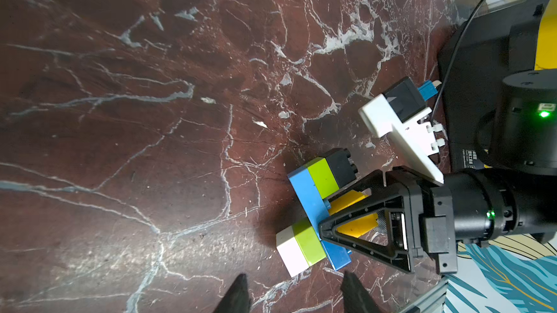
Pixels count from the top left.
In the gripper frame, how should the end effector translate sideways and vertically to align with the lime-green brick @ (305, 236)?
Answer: right by 0.011 m, down by 0.072 m
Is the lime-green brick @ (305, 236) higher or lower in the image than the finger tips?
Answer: higher
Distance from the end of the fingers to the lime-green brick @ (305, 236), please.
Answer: 0.121 m
